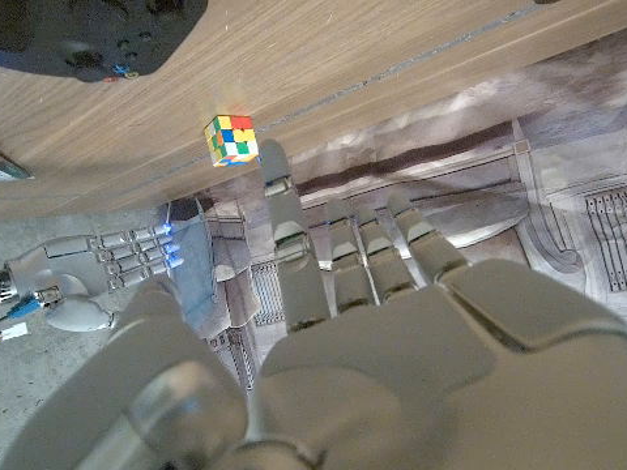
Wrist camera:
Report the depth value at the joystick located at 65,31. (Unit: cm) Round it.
Somewhere near 17 cm.

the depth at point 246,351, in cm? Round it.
Its depth is about 102 cm.

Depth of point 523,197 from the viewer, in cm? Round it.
60 cm.

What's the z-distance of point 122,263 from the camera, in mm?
The depth is 470 mm.

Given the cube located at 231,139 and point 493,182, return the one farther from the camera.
Point 493,182, it's more distant.

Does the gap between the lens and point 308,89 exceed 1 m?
Nope

